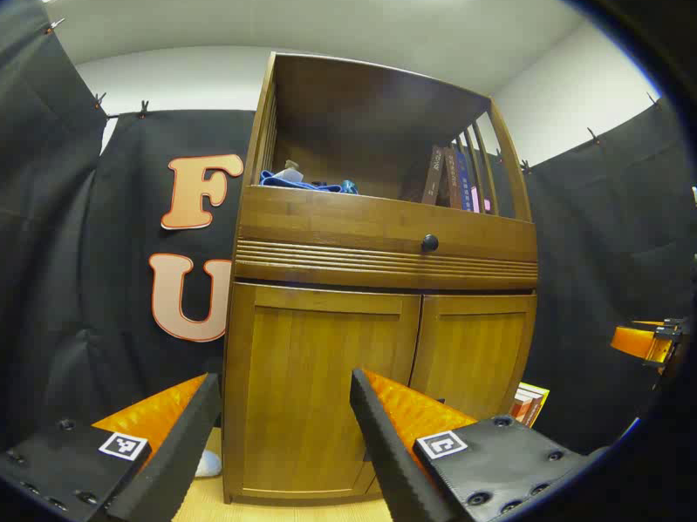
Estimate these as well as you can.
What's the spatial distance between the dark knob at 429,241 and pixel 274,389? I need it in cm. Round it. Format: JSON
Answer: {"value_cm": 33}
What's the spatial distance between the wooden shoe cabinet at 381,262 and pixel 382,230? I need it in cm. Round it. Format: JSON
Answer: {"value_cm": 5}
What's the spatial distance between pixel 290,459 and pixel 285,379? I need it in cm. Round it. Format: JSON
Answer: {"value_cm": 19}
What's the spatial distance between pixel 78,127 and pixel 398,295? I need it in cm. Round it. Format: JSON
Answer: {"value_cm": 107}
